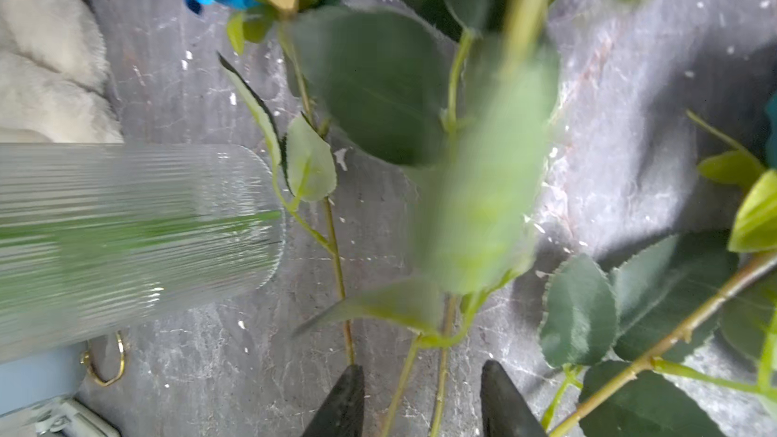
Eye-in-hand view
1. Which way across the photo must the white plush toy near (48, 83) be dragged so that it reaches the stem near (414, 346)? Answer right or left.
right
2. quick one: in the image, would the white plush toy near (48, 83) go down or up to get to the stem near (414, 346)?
down
